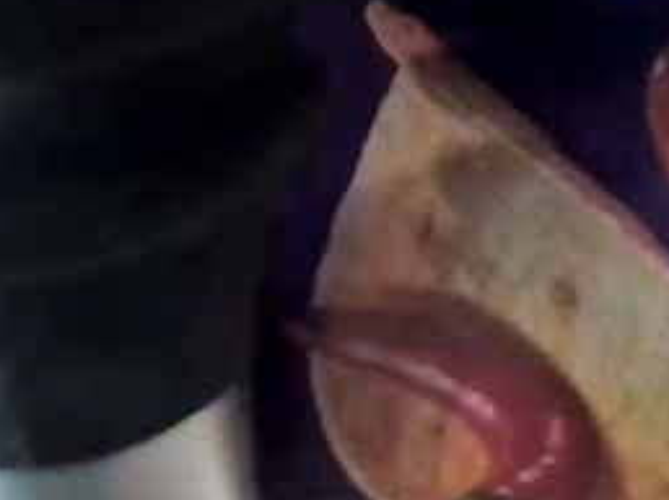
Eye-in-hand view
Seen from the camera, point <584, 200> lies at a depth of 74 millimeters.
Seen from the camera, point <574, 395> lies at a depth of 77 millimeters.
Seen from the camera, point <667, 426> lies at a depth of 76 millimeters.
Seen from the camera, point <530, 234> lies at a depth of 76 millimeters.
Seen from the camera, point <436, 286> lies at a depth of 78 millimeters.
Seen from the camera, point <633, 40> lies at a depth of 73 millimeters.
